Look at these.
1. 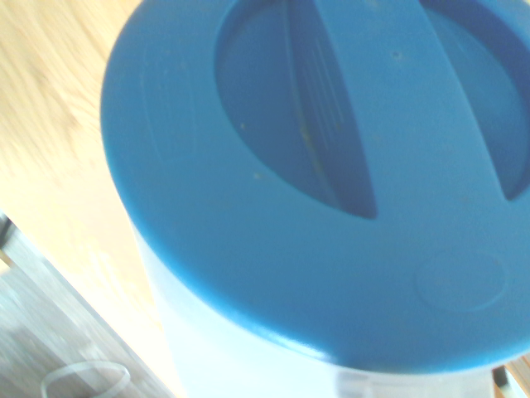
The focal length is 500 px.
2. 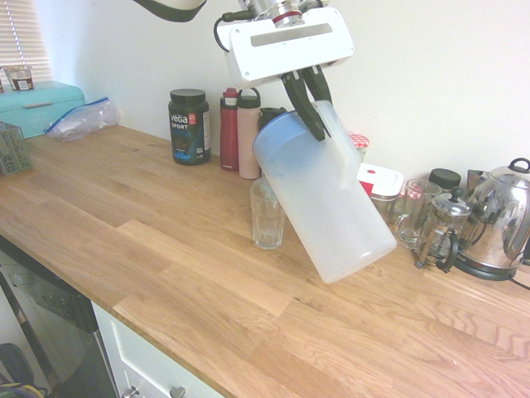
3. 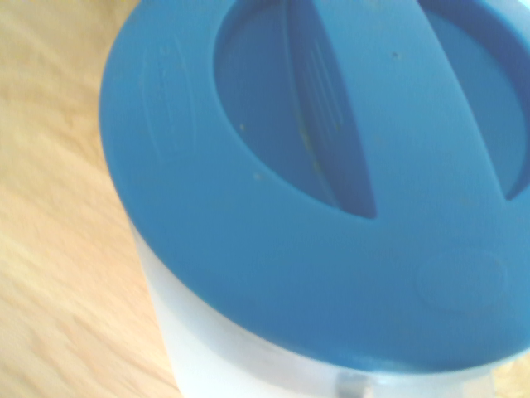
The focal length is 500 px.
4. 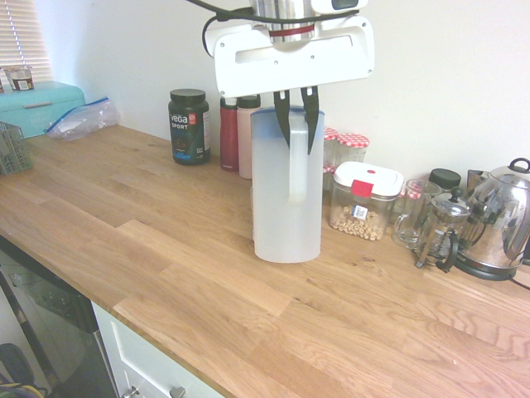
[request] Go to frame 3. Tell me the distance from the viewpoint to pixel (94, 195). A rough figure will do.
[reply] 332 mm.
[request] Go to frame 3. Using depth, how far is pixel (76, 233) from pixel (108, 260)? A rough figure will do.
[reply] 27 mm.
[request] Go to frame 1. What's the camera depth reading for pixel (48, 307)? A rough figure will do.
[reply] 1423 mm.
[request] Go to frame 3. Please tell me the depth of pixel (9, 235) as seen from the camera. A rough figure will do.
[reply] 322 mm.
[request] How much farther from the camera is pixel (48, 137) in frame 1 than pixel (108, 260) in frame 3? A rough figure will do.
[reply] 51 mm.
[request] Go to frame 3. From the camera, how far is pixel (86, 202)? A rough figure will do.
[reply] 331 mm.
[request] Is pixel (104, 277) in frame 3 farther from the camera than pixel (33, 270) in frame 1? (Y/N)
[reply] N.
